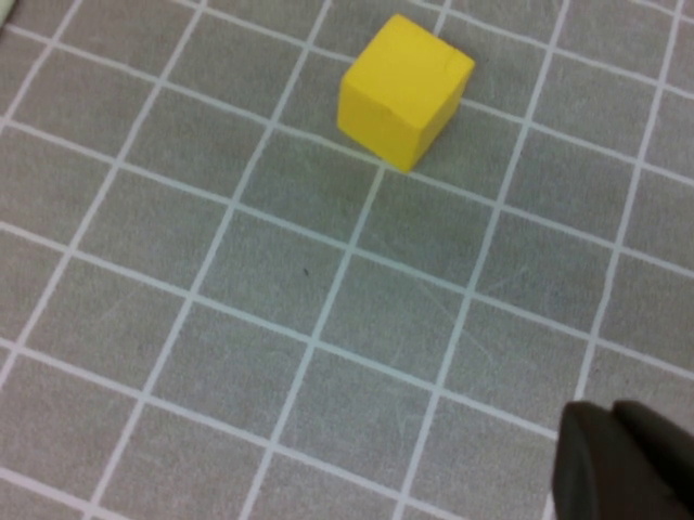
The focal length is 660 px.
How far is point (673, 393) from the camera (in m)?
0.245
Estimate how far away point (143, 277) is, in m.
0.246
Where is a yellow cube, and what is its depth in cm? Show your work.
Pixel: (403, 89)
Endpoints: (363, 146), (437, 38)
Span in the image = sqrt((437 - 363)^2 + (146 - 38)^2) = 131 px
Actual span: about 4.9 cm
Depth = focal length * actual span / span in the image = 660 * 4.9 / 131 = 24.7 cm
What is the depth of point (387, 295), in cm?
24.9
